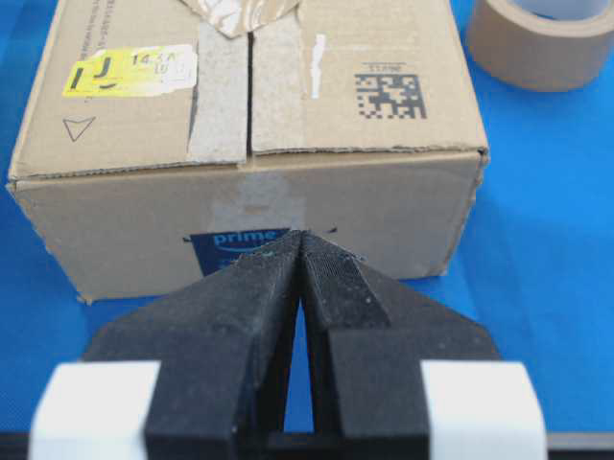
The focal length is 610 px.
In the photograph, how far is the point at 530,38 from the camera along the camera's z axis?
385mm

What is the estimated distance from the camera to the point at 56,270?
32.4cm

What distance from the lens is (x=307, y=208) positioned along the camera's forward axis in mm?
263

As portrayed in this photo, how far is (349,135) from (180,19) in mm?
115

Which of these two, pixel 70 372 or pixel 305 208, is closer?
pixel 70 372

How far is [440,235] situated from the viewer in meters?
0.289

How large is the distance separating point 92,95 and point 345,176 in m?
0.116

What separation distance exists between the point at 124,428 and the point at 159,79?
0.232 metres

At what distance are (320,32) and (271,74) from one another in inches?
1.61

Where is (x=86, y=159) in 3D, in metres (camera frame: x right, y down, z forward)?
(-0.083, -0.026, 0.242)

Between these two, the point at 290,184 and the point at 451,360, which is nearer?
the point at 451,360

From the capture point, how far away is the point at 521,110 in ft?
1.309

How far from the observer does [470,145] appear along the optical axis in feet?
0.812

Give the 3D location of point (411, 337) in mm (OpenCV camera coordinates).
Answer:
(14, 13, 72)

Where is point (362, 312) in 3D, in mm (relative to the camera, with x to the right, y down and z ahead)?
(9, 12, 83)

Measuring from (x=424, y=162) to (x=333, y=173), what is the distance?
37 mm

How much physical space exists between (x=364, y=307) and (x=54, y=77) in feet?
0.768

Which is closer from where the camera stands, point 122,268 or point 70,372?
point 70,372

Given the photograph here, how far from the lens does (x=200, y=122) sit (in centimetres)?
25.5

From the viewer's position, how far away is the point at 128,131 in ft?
0.823

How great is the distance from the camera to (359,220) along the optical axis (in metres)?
0.273
